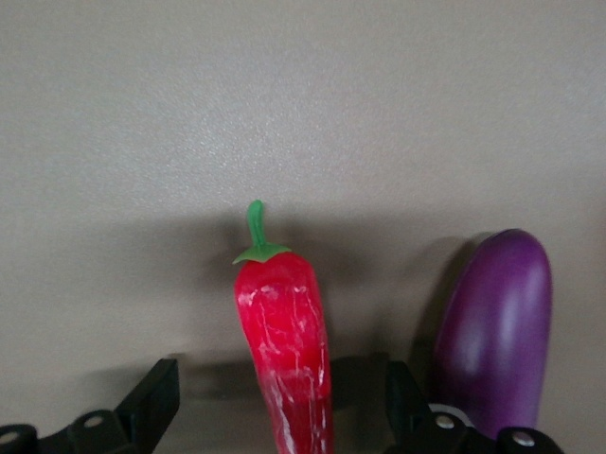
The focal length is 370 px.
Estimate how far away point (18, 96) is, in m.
0.136
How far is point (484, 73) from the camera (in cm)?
15.0
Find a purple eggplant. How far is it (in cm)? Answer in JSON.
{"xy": [493, 336], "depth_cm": 12.7}
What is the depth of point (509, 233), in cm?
14.1
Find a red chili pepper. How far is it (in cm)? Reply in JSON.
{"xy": [278, 303], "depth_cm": 12.4}
